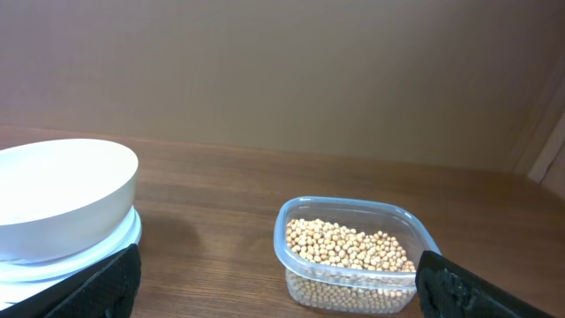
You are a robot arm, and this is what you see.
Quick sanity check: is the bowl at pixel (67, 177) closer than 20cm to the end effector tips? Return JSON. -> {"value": false}
